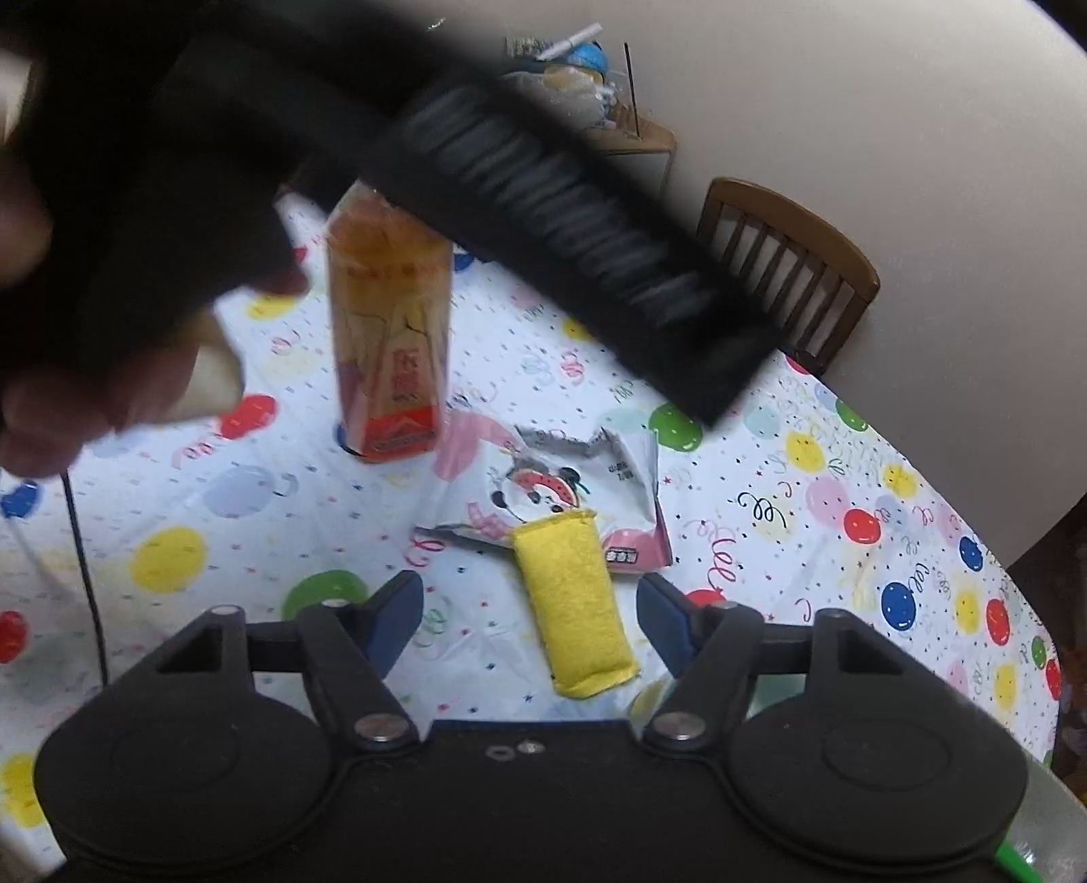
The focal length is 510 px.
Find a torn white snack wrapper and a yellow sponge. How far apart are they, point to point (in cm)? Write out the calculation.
Torn white snack wrapper: at (564, 496), depth ≈ 27.5 cm
Yellow sponge: at (575, 605), depth ≈ 23.1 cm
Offset across the image ≈ 4.8 cm
Depth offset = 27.5 − 23.1 = 4.4 cm
Total distance = √(offset across the image² + depth offset²) = √(4.8² + 4.4²) = 6.5 cm
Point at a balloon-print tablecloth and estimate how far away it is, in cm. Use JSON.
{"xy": [850, 476], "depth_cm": 37.0}
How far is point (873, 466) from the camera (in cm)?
38.7
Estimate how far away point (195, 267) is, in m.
0.073
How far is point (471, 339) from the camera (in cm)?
39.3
